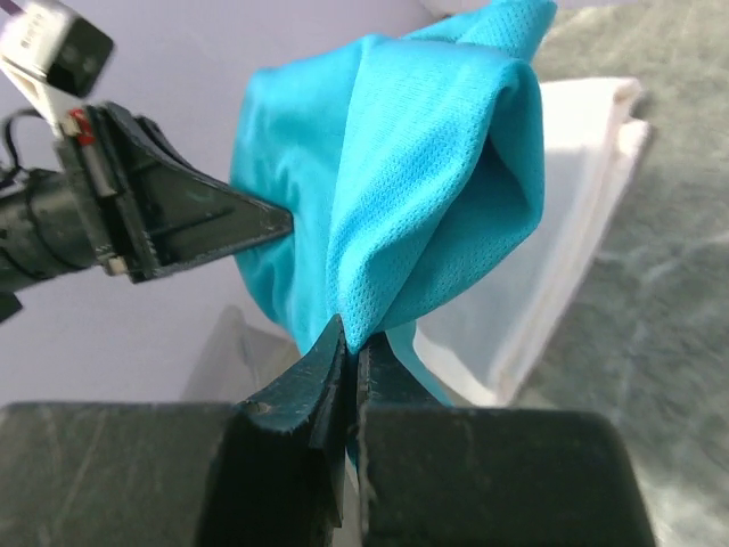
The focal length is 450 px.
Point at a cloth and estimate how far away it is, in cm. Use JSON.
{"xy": [480, 342], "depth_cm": 28.6}
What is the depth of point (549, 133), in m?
0.294
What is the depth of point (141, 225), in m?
0.249
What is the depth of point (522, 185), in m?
0.121
